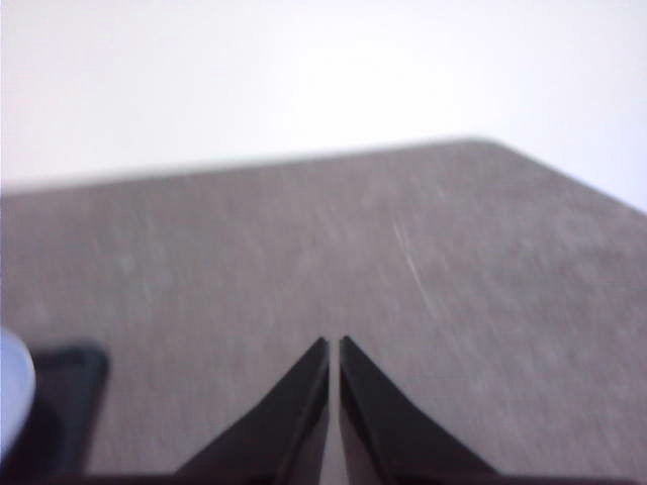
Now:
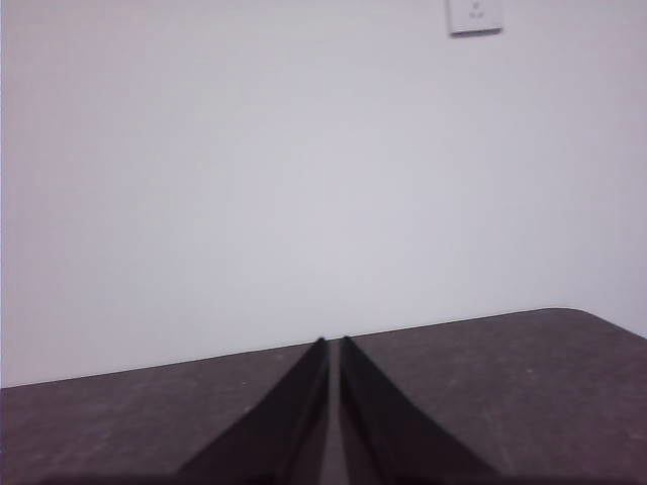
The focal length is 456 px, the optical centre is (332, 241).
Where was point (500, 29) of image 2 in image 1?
out of view
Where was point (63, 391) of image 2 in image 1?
out of view
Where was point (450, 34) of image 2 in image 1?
out of view
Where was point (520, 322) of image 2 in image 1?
[435, 152]
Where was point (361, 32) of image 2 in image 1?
out of view
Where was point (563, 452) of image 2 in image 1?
[464, 258]
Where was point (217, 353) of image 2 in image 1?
[115, 175]
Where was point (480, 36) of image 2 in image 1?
out of view
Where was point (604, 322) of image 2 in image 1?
[512, 154]
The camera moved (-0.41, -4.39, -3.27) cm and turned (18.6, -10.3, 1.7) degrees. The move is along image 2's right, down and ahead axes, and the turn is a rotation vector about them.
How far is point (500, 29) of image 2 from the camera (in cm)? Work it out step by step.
In image 1: out of view, so can't triangulate
Depth ≈ 71.3 cm
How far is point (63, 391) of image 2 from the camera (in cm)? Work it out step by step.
In image 1: out of view, so can't triangulate
Depth ≈ 67.5 cm
